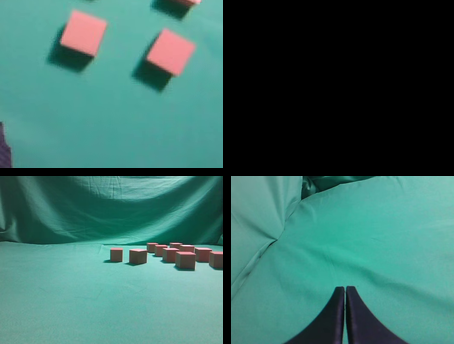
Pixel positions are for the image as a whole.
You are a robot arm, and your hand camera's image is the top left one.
[request] Depth reading at point x=95, y=102 in m? Format: JSON
[reply] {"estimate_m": 0.365}
[request] Camera distance of point x=149, y=49 in m? Format: JSON
[reply] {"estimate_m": 0.365}
[request] Guess how far point x=28, y=103 is from the lens. Give it in m. Format: JSON
[reply] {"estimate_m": 0.363}
[request] From where this photo was taken, how far away is point x=189, y=44 in m? Format: JSON
[reply] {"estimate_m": 0.337}
[request] camera to point x=217, y=69 distance pls
Give it in m. Format: JSON
[reply] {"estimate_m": 0.368}
